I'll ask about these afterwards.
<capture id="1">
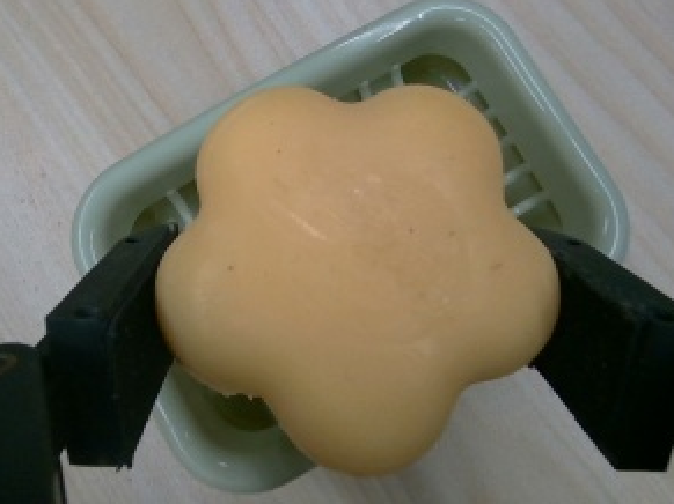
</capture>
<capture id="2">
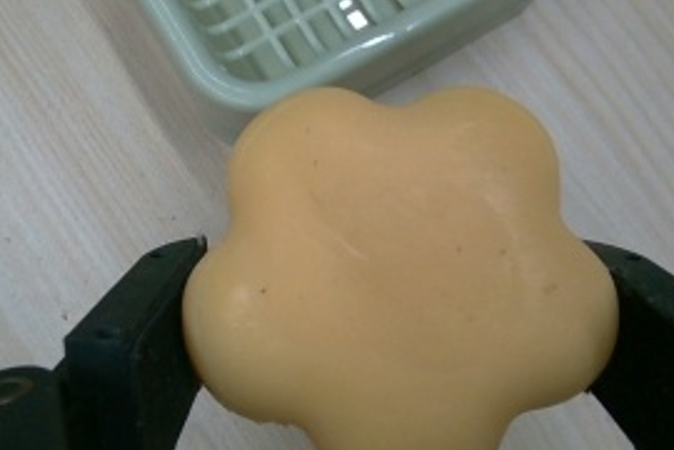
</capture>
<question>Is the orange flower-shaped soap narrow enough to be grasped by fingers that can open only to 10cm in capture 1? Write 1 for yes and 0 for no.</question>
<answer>1</answer>
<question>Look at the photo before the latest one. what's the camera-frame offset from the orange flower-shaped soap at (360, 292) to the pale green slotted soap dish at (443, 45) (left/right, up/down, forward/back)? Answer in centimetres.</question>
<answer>2.9cm right; 5.6cm up; 6.2cm forward</answer>
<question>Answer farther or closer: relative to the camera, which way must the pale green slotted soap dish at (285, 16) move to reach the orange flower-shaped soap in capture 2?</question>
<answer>closer</answer>
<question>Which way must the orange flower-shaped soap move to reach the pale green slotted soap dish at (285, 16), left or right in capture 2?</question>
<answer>left</answer>
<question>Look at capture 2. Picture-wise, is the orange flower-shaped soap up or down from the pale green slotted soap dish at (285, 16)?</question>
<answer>down</answer>
